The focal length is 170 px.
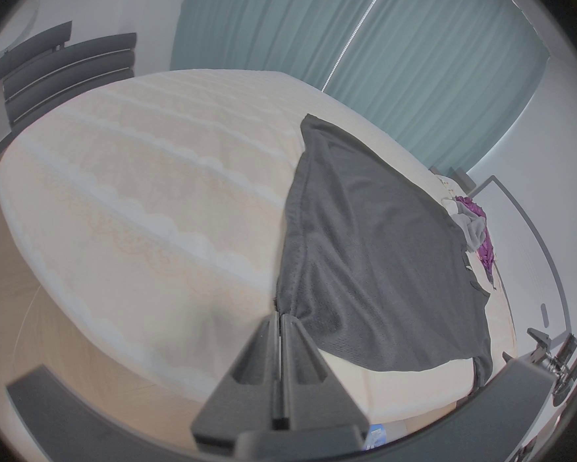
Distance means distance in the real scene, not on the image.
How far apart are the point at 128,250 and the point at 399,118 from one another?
1.819 meters

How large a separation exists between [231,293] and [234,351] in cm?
3.5

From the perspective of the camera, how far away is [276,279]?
0.119m

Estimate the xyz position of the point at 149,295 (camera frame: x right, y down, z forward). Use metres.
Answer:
(-0.080, 0.037, 0.078)

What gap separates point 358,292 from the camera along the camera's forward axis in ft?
0.447

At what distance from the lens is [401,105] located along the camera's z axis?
109.3cm

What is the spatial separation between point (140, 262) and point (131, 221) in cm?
3.2

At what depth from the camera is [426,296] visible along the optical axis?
0.185 m

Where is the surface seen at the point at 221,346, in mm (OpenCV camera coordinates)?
(-38, 66, 82)

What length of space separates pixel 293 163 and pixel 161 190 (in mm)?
154

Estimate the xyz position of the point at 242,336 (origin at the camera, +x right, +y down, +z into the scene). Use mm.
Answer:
(-27, 63, 90)

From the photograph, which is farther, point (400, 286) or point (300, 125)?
point (300, 125)

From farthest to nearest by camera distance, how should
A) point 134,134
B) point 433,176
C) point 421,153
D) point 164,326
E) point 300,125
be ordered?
point 421,153
point 433,176
point 300,125
point 134,134
point 164,326

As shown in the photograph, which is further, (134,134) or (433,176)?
(433,176)

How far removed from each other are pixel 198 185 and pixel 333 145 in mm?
280

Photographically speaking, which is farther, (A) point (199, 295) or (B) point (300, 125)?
(B) point (300, 125)

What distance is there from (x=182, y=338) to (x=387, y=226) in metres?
0.257

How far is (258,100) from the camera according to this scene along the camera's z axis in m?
0.323

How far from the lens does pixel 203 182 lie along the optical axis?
134 mm

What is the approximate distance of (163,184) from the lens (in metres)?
0.115

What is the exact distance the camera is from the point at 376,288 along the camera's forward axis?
0.152 metres

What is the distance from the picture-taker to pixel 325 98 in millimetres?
800

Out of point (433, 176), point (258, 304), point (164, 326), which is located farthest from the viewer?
point (433, 176)
